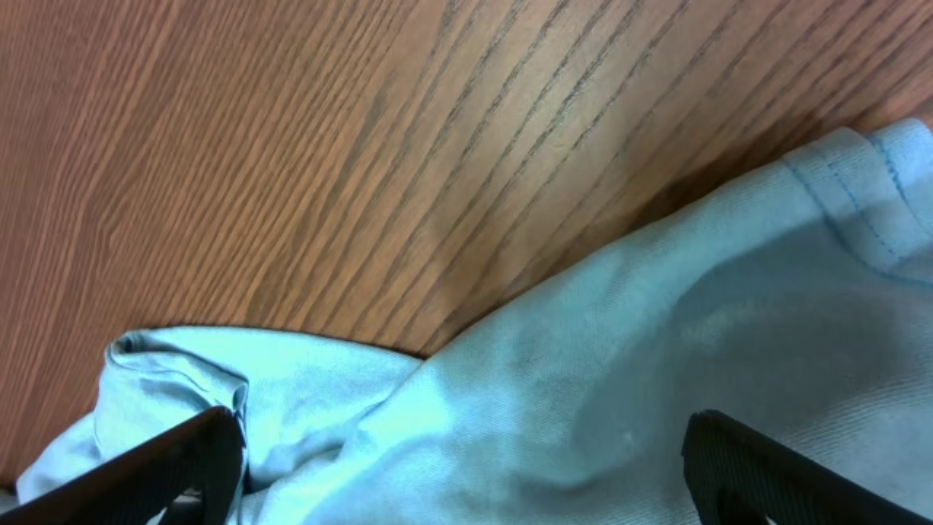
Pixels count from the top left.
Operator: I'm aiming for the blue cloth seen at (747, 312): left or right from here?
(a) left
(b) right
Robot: b
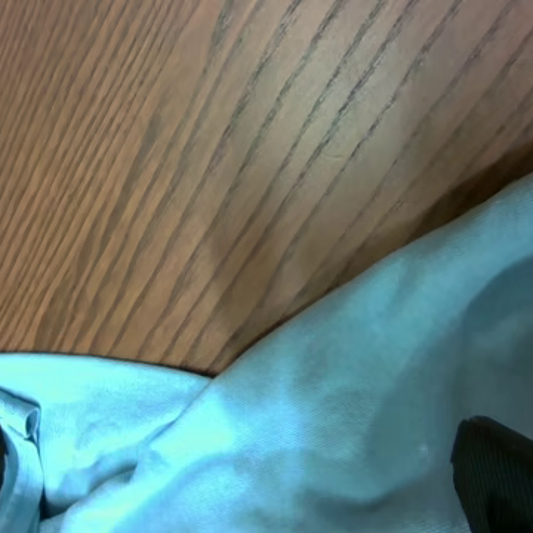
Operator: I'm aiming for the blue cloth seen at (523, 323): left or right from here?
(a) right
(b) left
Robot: a
